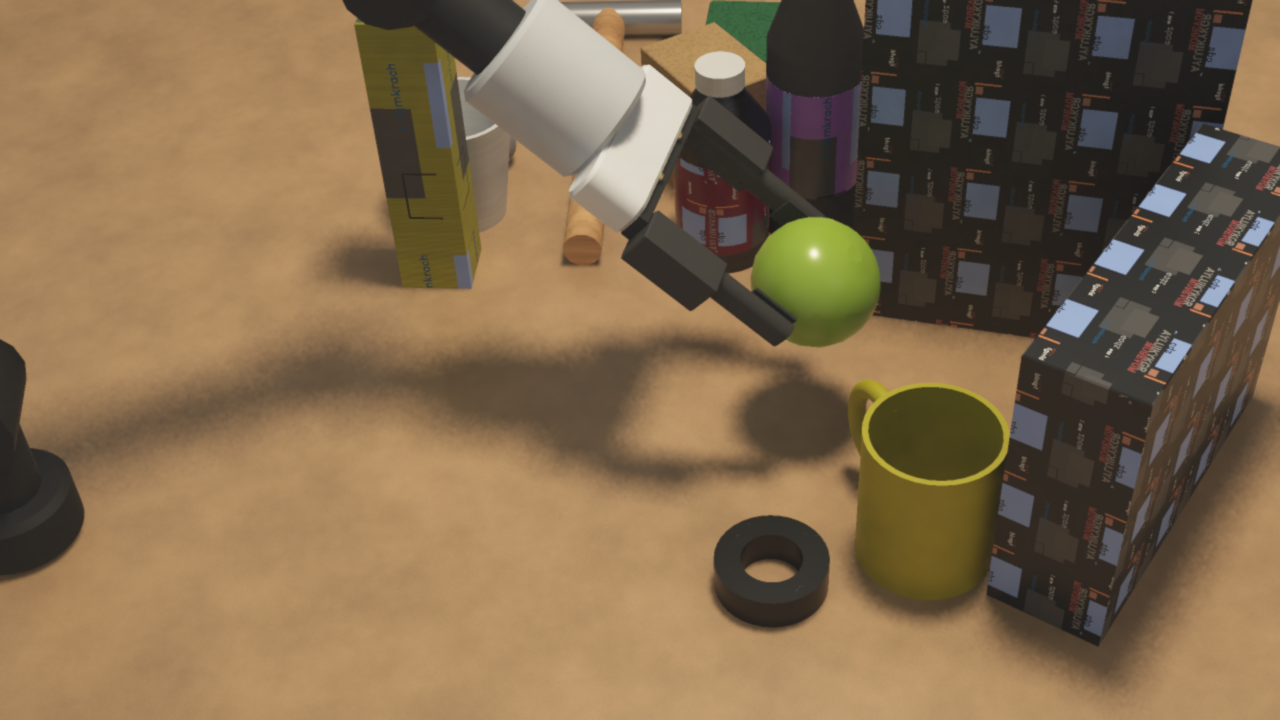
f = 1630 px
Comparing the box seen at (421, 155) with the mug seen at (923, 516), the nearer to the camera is the mug.
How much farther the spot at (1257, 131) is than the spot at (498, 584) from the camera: 27 centimeters.
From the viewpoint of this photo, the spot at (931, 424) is 85 centimeters away.
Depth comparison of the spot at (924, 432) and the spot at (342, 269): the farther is the spot at (342, 269).
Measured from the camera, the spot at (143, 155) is 117 centimeters away.
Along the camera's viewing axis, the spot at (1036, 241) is 93 centimeters out.
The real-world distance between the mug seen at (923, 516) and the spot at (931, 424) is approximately 7 centimeters.
